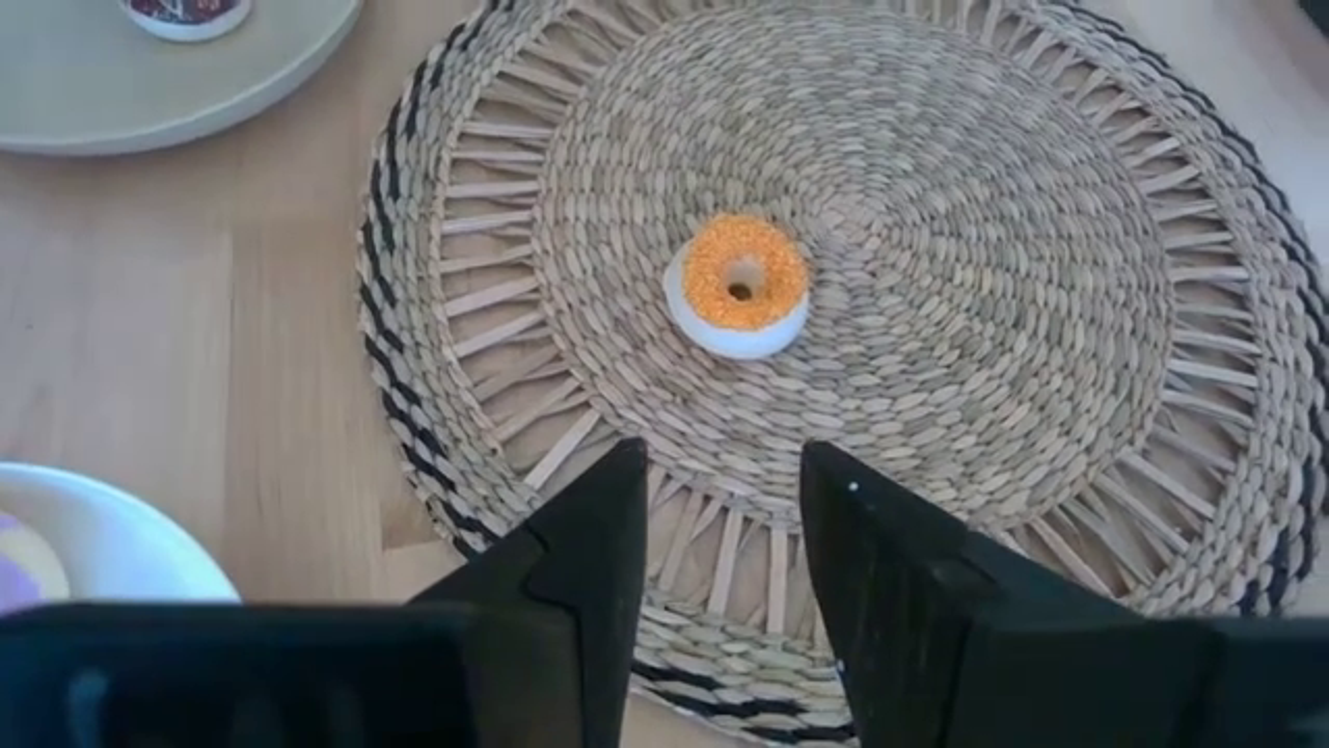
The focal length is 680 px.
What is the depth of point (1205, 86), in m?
0.308
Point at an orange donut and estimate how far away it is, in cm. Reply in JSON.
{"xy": [744, 269], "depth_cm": 23.0}
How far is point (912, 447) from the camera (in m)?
0.219
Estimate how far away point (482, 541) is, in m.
0.202
